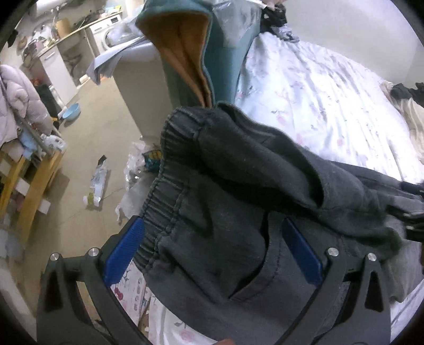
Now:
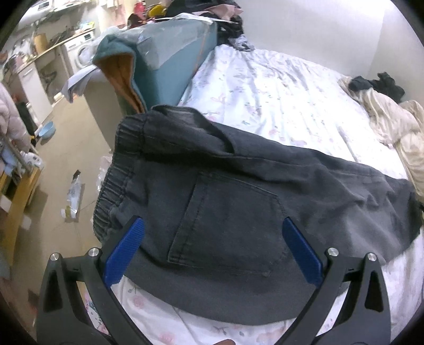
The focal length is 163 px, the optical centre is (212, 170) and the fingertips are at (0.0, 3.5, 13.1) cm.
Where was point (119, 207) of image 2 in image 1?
[170, 235]
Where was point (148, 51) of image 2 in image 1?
[228, 19]
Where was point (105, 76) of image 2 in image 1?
[154, 47]
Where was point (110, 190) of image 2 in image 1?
[156, 211]
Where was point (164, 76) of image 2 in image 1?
[237, 58]
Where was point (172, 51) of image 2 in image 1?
[245, 27]
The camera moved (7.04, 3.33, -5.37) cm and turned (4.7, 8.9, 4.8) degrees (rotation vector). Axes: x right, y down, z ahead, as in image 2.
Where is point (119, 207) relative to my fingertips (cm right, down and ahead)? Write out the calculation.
Match in image 1: (170, 235)
Lens distortion: large, but it mostly cancels out here
Without the rotation = (170, 235) rotated by (-4.7, -8.9, -4.8) degrees = (146, 260)
Parallax in y = 260 - 207 = 53 px
Pixels from centre = 260 - 170 = 90 px
Depth = (focal length * move down - pixels from centre * move ahead) / parallax = (163 * 3.33 - 90 * (-5.37)) / 53 = (542.79 - (-483.3)) / 53 = 1026.09 / 53 = 19.4 cm
Right of the camera ≈ -12.9 cm
Down from the camera ≈ 5.1 cm
From the fingertips = (right, down, depth) - fingertips = (-12.9, 5.1, 19.4) - (0.0, 3.5, 13.1) = (-12.9, 1.6, 6.3) cm
Is that point where the fingertips would close? no
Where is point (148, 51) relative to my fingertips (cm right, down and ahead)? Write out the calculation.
Match in image 1: (228, 19)
Lens distortion: too large to triangulate
Depth by eye ≈ 15.9 cm
Right of the camera ≈ -8.4 cm
Down from the camera ≈ -15.5 cm
From the fingertips = (right, down, depth) - fingertips = (-8.4, -15.5, 15.9) - (0.0, 3.5, 13.1) = (-8.4, -19.0, 2.8) cm
Is that point where the fingertips would close? no
